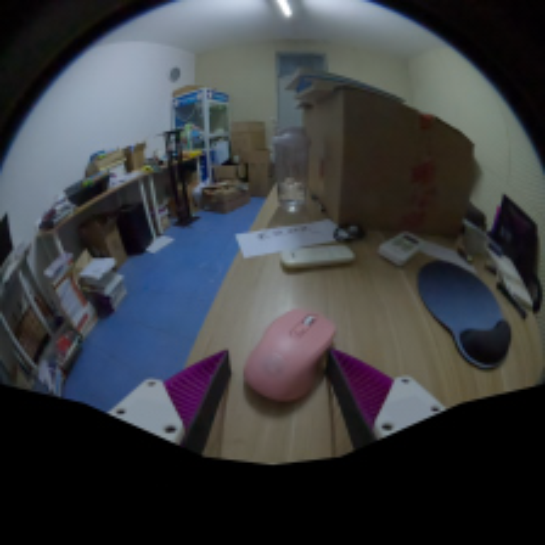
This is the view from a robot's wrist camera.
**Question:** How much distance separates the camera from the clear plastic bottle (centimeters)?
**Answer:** 42.3

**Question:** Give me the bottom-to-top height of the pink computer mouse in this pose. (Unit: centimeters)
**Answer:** 4.9

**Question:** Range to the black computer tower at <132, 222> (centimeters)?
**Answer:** 162.8

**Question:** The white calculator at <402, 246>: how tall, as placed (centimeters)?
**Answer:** 1.9

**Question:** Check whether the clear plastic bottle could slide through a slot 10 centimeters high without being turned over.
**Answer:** no

